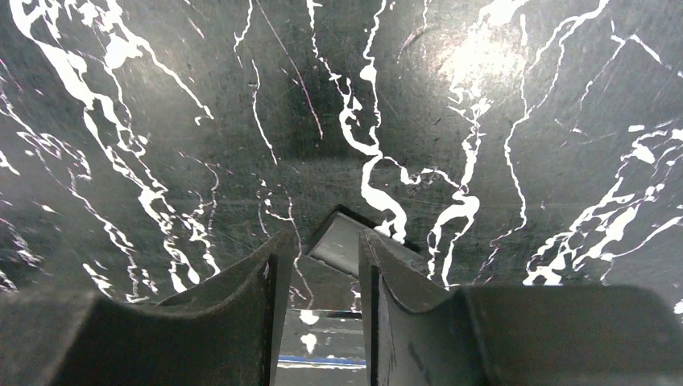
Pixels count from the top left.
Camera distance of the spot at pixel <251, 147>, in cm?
About 18.2 centimetres from the camera.
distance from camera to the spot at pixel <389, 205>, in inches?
I'd say 7.8 inches.
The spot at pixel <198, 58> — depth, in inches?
It's about 6.1 inches away.
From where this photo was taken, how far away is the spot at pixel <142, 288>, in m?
Maybe 0.265 metres.
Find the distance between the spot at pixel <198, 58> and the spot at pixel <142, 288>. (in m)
It comes to 0.193 metres.
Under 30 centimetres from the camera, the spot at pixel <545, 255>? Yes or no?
Yes
